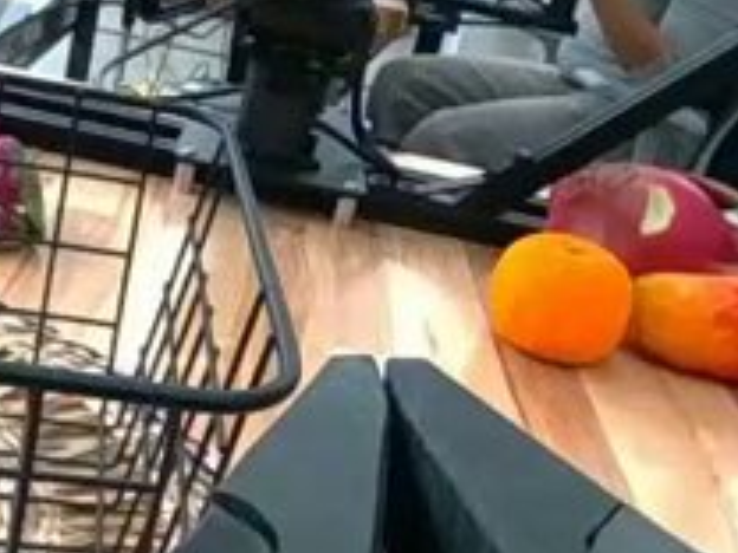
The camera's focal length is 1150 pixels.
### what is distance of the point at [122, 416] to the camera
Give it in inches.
18.1 inches

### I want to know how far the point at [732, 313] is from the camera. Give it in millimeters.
641 millimeters

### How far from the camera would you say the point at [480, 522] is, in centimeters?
7.4 centimeters

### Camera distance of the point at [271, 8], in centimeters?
70.2 centimeters

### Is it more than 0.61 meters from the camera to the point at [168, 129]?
yep

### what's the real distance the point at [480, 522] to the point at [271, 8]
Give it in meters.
0.658 meters

